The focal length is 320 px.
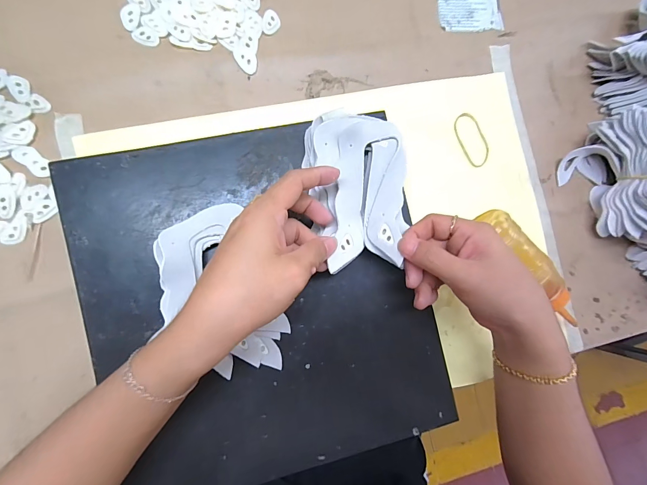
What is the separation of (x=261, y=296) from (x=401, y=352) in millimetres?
176

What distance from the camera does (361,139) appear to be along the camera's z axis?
275 mm

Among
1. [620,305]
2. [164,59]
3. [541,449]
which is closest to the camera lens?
[541,449]

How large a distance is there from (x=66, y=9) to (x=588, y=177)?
21.90 inches

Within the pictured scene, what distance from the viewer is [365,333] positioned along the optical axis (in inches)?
11.71

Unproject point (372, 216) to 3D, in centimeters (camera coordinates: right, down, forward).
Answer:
(4.2, -2.3, 27.8)

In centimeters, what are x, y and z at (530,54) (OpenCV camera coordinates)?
(23.2, -21.1, 36.1)

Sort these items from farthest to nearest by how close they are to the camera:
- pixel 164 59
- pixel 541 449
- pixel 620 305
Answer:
pixel 620 305, pixel 164 59, pixel 541 449

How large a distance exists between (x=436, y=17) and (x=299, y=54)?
156mm

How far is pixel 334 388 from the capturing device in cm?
29.1

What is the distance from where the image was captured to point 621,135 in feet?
1.081

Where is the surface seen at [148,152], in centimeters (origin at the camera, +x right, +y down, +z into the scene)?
(-15.3, -7.8, 28.1)

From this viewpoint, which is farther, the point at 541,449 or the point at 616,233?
the point at 616,233

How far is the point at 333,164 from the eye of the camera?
27.4 cm

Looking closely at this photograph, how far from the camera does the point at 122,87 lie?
301 millimetres

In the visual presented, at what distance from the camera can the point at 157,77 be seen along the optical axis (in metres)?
0.306

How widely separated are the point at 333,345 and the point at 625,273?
1.128ft

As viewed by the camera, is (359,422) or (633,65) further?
(633,65)

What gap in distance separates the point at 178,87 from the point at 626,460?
1842mm

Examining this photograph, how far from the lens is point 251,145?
294mm

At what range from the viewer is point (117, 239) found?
0.901ft

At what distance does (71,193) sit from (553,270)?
436 millimetres
